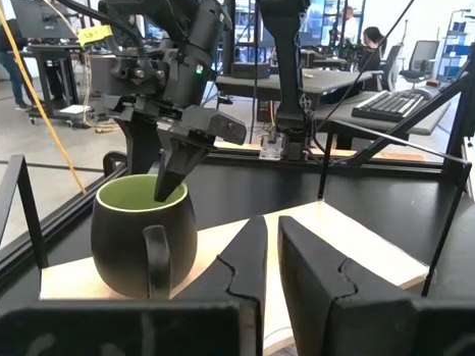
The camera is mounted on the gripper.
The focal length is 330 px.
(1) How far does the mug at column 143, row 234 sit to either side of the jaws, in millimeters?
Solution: 97 mm to the left
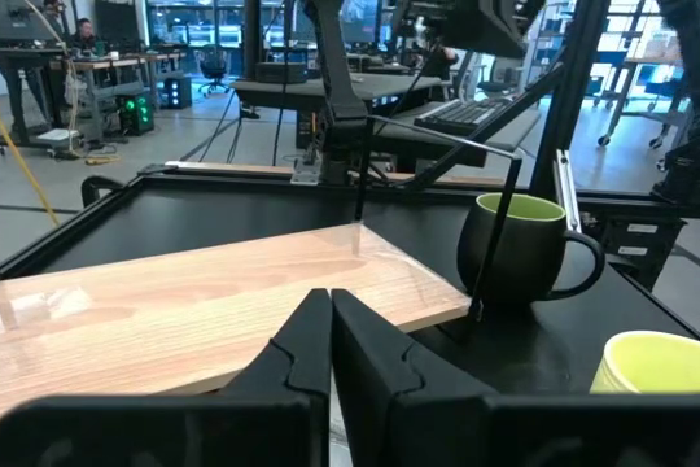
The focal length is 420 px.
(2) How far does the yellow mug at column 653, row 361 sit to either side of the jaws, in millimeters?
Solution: 222 mm to the right
